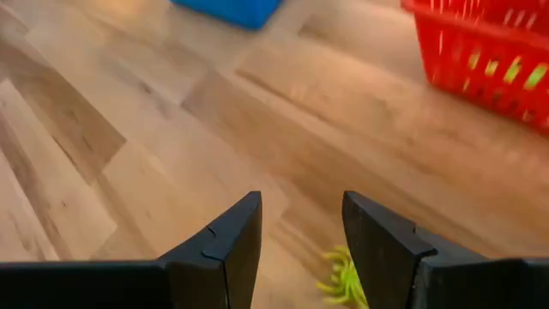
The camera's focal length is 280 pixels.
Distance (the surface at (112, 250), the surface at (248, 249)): 14.5 cm.
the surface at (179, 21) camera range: 25.4 cm.
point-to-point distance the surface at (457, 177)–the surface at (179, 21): 25.2 cm.
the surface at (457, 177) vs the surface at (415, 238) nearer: The surface at (415, 238).
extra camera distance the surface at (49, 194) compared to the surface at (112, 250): 4.0 cm.
